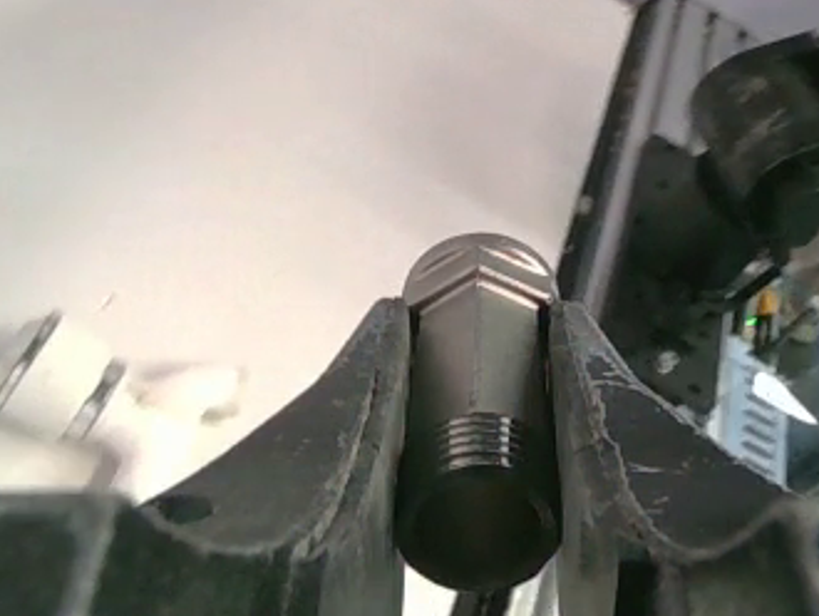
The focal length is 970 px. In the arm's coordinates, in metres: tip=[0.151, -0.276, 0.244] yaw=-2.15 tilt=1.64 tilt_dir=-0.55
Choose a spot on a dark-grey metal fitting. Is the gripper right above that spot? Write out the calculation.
Dark-grey metal fitting: at (480, 485)
Where the gripper would land: (482, 328)
Error right in the image ~ -0.008 m
Error up in the image ~ -0.036 m
Image right, in the arm's axes = (cos(yaw), sin(yaw)) = (cos(-2.15), sin(-2.15)) = (-0.547, -0.837)
Image up, in the arm's axes = (-sin(yaw), cos(yaw)) = (0.837, -0.547)
Move = error right * image right + error up * image up = -0.008 * (-0.547, -0.837) + (-0.036) * (0.837, -0.547) = (-0.026, 0.026) m
Target = tip + move = (0.151, -0.276) + (-0.026, 0.026) = (0.125, -0.250) m
Length of the move = sqrt((-0.026)**2 + 0.026**2) = 0.037 m
Lined up (within 0.02 m)? 0.037 >= 0.02, so no
